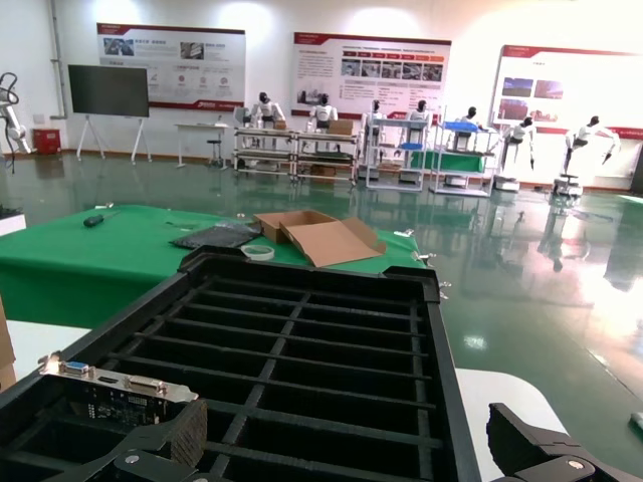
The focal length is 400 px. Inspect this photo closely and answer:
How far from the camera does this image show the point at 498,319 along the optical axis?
2.963 metres

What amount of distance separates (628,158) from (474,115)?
2.811 m

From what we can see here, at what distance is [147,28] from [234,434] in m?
8.575

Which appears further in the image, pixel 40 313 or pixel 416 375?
pixel 40 313

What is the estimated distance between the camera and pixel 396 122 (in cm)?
674.7

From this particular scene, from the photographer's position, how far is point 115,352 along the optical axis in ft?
1.219

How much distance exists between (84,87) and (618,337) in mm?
8154

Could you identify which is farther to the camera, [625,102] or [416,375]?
[625,102]

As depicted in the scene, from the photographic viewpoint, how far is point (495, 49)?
6.943 meters

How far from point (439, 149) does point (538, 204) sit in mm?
1856

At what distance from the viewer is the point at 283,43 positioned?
7.277 m

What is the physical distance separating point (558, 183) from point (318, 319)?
7.833 m

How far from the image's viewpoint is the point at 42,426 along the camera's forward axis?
282 millimetres

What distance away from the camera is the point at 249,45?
732.1 centimetres

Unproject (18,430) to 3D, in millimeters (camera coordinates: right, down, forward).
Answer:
(-216, 132, 276)

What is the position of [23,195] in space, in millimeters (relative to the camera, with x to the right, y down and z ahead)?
(-3469, -559, 4502)

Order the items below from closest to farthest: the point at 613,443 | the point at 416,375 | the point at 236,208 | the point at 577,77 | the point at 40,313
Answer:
the point at 416,375 < the point at 40,313 < the point at 613,443 < the point at 236,208 < the point at 577,77

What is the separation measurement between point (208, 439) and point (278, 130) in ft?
22.937

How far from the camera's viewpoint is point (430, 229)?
492.8cm

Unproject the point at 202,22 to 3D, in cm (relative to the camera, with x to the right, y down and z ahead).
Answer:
(-223.6, -408.6, 720.7)

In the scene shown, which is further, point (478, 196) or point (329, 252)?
point (478, 196)

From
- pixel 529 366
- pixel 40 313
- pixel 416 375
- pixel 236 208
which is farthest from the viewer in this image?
pixel 236 208

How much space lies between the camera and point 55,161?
22.059 ft
